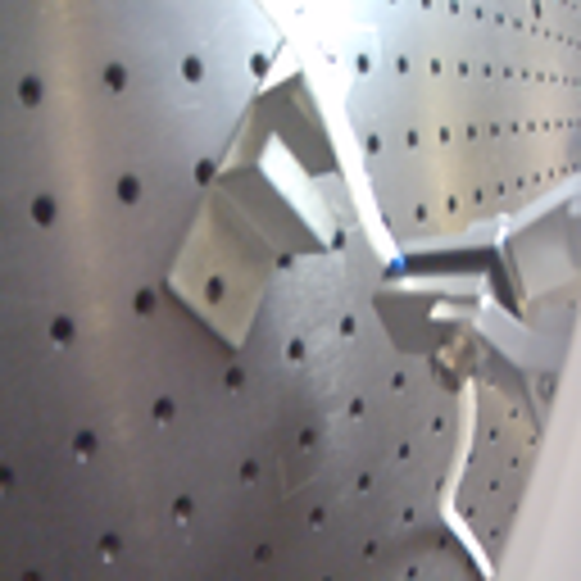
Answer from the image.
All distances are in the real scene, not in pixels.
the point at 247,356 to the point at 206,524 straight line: 4.3cm
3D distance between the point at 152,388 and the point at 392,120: 12.3cm
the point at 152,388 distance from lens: 13.1cm
